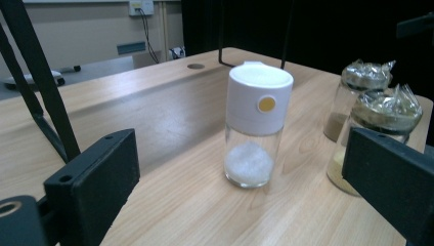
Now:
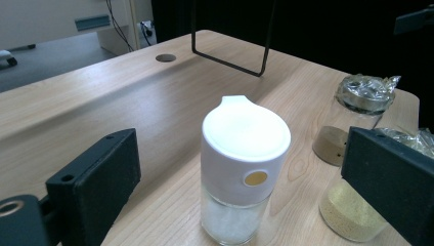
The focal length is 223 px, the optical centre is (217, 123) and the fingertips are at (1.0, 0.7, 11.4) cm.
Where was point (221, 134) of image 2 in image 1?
[241, 74]
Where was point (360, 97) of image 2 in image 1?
[360, 77]
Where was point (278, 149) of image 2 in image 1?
[284, 82]
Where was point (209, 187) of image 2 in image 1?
[231, 119]
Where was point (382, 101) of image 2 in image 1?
[379, 80]
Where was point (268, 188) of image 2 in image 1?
[278, 119]
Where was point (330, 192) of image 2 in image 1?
[335, 155]
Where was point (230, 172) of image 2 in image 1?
[247, 99]
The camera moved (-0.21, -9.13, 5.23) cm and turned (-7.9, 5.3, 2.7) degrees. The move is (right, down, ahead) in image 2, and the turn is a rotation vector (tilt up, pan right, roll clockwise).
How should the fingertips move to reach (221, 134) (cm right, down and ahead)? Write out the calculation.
Match in image 1: (241, 74)
Lens distortion: small
With the camera's turn undone = (241, 74) rotated by (7.9, -5.3, -2.7) degrees = (218, 40)
Disparity in y = 40 - 134 = -94 px
Pixels from centre = 40 - 123 = -83 px
Depth = (focal length * move down - pixels from centre * move ahead) / disparity = (223 * (-9.13) - (-83) * 5.23) / (-94) = (-2035.99 - (-434.09)) / (-94) = -1601.9 / (-94) = 17.0 cm
Right of the camera = (x - centre x) * depth / focal length = (221 - 217) * 17.0 / 223 = 0.3 cm
Down from the camera = (y - centre y) * depth / focal length = (134 - 123) * 17.0 / 223 = 0.8 cm
Offset = (right, down, depth) - fingertips = (0.3, 0.8, 17.0) - (1.0, 0.7, 11.4) = (-0.7, 0.1, 5.6) cm
Would closing now pinch that exact spot? no
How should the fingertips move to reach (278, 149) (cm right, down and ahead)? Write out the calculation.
Match in image 1: (284, 82)
Lens distortion: small
With the camera's turn undone = (284, 82) rotated by (7.9, -5.3, -2.7) degrees = (261, 48)
Disparity in y = 48 - 149 = -101 px
Pixels from centre = 48 - 123 = -75 px
Depth = (focal length * move down - pixels from centre * move ahead) / disparity = (223 * (-9.13) - (-75) * 5.23) / (-101) = (-2035.99 - (-392.25)) / (-101) = -1643.74 / (-101) = 16.3 cm
Right of the camera = (x - centre x) * depth / focal length = (278 - 217) * 16.3 / 223 = 4.5 cm
Down from the camera = (y - centre y) * depth / focal length = (149 - 123) * 16.3 / 223 = 1.9 cm
Offset = (right, down, depth) - fingertips = (4.5, 1.9, 16.3) - (1.0, 0.7, 11.4) = (3.5, 1.2, 4.9) cm
Would closing now pinch that exact spot? no
